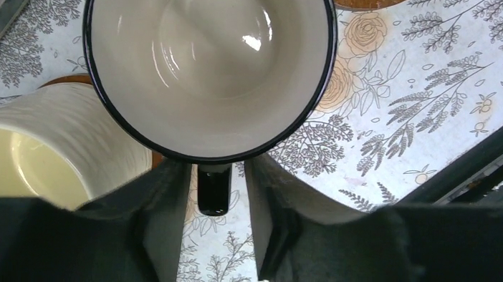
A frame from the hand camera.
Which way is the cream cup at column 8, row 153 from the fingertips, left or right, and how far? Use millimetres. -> Best guess: 140 millimetres to the left.
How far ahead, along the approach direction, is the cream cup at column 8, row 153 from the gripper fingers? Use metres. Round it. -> Approx. 0.03 metres.
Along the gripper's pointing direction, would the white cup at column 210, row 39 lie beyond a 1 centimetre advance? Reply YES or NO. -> YES
